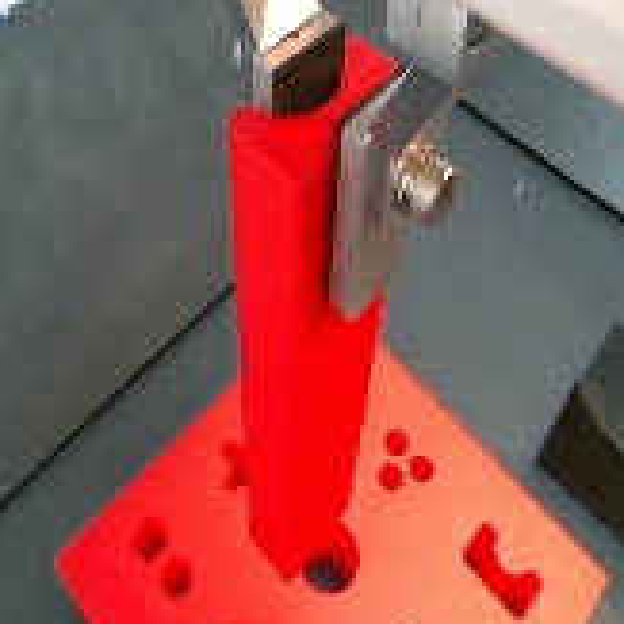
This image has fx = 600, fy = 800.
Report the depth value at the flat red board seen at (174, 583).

Roughly 34.2 cm.

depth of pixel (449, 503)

Roughly 36.4 cm.

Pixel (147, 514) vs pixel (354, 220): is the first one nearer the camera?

No.

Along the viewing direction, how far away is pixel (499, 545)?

Roughly 35.2 cm.

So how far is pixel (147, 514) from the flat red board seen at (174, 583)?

Roughly 3.4 cm.

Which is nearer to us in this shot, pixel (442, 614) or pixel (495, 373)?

Pixel (442, 614).

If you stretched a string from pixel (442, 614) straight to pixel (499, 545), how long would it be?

Roughly 5.0 cm.

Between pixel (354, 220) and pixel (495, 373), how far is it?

Roughly 37.6 cm.

